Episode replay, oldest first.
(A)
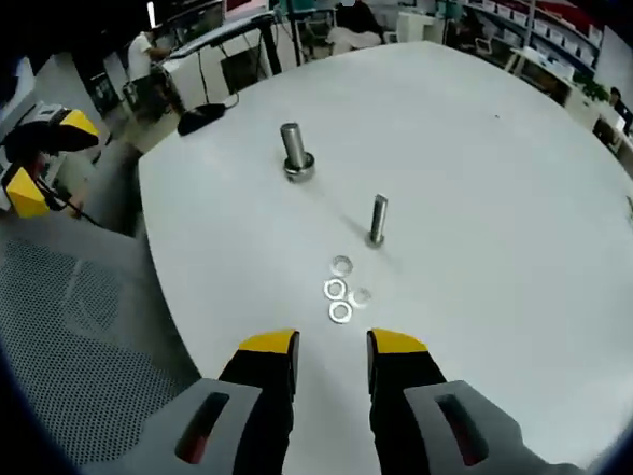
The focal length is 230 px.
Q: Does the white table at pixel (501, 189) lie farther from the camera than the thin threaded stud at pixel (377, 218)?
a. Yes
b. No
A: a
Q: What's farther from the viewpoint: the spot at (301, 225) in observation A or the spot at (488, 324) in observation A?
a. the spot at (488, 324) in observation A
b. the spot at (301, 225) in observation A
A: b
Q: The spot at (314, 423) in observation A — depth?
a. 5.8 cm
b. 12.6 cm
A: b
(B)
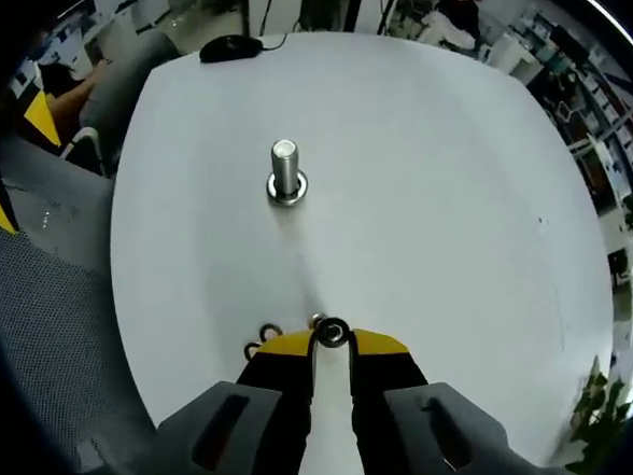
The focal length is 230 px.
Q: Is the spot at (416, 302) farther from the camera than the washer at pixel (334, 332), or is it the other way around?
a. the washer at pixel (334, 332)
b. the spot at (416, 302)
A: b
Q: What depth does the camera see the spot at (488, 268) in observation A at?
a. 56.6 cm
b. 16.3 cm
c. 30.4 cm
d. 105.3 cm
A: b
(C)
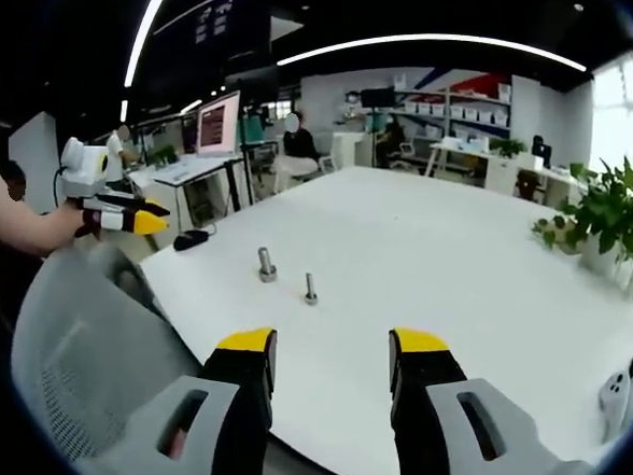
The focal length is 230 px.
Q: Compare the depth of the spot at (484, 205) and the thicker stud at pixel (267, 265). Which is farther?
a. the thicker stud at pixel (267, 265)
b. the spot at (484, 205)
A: b
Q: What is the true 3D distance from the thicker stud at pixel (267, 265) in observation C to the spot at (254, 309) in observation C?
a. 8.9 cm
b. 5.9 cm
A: a
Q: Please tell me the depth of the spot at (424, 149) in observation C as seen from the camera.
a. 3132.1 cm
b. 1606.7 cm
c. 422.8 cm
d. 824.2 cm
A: c
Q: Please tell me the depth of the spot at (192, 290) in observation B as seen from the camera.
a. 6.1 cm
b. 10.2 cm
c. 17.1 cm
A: c
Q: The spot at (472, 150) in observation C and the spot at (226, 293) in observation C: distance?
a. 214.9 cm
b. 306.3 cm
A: b
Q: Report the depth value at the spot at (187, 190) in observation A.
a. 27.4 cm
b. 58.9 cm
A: a
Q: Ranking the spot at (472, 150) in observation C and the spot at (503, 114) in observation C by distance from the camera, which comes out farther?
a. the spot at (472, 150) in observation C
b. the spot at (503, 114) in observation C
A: b
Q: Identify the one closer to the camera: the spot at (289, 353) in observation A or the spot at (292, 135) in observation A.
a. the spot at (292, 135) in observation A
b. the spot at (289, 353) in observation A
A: b
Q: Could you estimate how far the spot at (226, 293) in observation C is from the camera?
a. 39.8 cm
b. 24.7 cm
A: a
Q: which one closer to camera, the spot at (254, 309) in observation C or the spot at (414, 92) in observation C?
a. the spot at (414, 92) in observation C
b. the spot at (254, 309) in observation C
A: b
